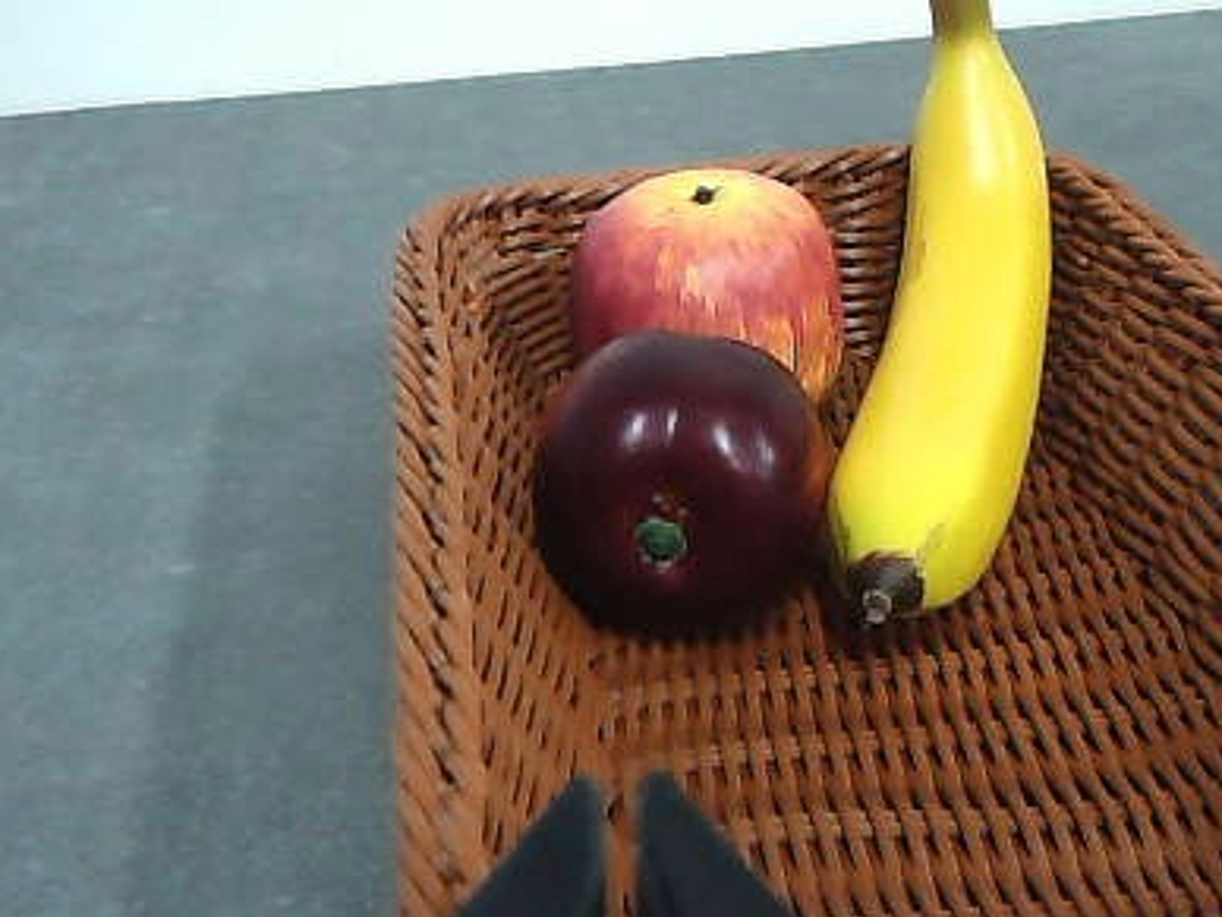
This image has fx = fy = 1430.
If you use the red apple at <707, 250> as a reference, is the banana on the left or the right in the photo? Return JSON.
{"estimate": "right"}
Looking at the picture, would you say the banana is left or right of the glossy dark purple-brown fruit at <685, 442>? Return JSON.
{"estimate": "right"}
Is the glossy dark purple-brown fruit at <685, 442> less wide than 8.2 centimeters? Return JSON.
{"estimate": true}
